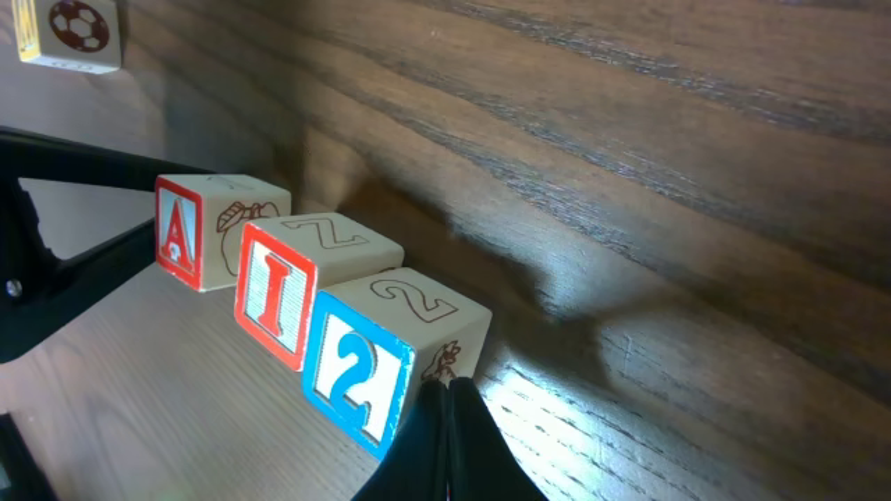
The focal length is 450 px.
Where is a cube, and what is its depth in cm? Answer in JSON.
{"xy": [205, 203], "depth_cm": 12.5}
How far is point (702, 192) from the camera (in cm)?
8.0
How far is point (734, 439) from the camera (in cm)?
8.2
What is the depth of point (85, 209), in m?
0.266
